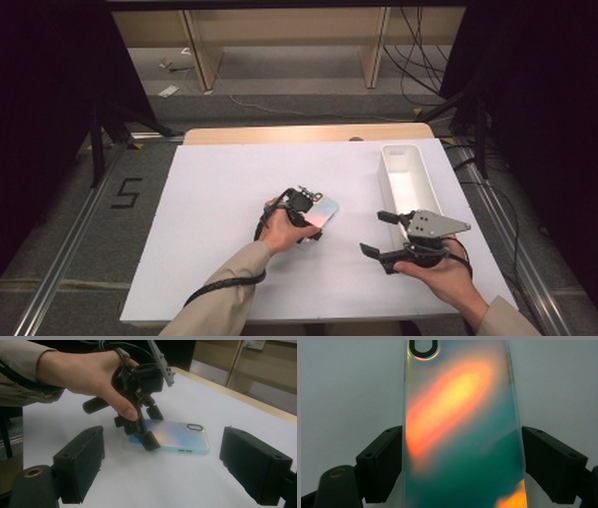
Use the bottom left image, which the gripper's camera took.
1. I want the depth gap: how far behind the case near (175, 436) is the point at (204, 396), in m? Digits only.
0.146
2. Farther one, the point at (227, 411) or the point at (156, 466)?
point at (227, 411)
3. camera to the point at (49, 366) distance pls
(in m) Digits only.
0.205
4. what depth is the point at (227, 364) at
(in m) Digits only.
1.615
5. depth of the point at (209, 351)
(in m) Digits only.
1.727
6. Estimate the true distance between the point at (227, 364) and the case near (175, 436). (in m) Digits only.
1.675
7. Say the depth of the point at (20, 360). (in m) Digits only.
0.202
